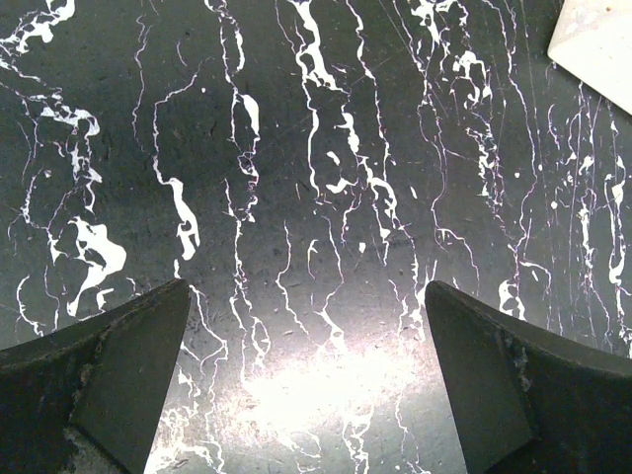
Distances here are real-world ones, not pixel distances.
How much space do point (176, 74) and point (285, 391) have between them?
22.4 centimetres

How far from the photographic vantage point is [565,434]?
69mm

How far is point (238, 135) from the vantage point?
25.7 cm

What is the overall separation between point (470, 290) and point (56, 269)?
0.973 feet

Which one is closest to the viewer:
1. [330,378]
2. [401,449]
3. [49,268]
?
[49,268]

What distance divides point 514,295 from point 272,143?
0.791 feet

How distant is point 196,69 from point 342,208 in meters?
0.134

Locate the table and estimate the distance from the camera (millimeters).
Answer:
[296,149], 269 millimeters

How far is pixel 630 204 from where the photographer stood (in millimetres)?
368

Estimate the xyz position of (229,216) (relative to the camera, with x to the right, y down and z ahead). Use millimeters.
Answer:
(-52, -16, 257)

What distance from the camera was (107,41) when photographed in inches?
9.11

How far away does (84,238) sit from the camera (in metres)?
0.231

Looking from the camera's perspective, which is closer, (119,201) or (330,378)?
(119,201)

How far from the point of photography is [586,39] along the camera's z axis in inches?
11.54

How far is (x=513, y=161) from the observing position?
325 millimetres

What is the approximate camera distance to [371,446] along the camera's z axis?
0.294 meters

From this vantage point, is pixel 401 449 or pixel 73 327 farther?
pixel 401 449

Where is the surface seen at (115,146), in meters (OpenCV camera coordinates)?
(-0.118, -0.057, 0.235)
